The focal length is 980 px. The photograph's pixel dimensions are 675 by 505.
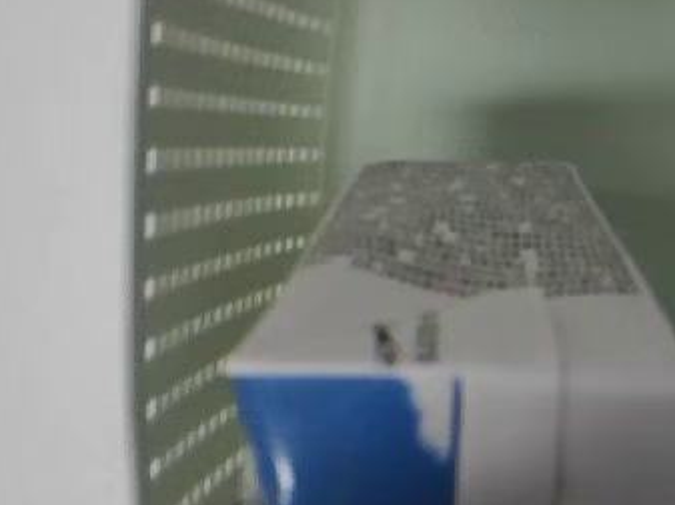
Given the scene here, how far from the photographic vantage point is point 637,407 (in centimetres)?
7.5

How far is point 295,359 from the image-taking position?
7.7 cm

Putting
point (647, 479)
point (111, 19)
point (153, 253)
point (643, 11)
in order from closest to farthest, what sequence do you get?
point (647, 479) < point (153, 253) < point (643, 11) < point (111, 19)

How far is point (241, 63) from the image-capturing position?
210 mm

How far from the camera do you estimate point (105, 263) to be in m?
0.278

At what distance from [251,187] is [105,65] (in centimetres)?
7.4

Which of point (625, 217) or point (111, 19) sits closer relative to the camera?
point (625, 217)

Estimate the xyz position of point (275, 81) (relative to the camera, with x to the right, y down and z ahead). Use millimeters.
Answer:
(-14, -38, 226)

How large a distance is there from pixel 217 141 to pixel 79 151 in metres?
0.084

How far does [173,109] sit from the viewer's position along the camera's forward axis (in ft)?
0.616

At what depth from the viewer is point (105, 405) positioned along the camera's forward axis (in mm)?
282

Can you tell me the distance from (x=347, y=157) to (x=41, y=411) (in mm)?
117

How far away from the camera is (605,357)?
0.260ft

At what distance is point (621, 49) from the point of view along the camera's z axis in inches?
9.08

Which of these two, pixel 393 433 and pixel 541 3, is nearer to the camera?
pixel 393 433

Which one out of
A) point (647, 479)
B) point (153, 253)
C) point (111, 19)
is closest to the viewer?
point (647, 479)

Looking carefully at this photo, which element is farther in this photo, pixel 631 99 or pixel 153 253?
pixel 631 99

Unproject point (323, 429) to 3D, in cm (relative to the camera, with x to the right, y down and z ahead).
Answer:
(-0.1, 1.4, 7.7)

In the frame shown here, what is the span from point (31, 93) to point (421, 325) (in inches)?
8.52

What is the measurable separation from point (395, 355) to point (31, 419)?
0.762 ft

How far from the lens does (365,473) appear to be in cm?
7.8

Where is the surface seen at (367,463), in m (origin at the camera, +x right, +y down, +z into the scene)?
(0.002, 0.017, 0.078)

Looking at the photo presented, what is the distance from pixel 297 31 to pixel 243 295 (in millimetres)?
62
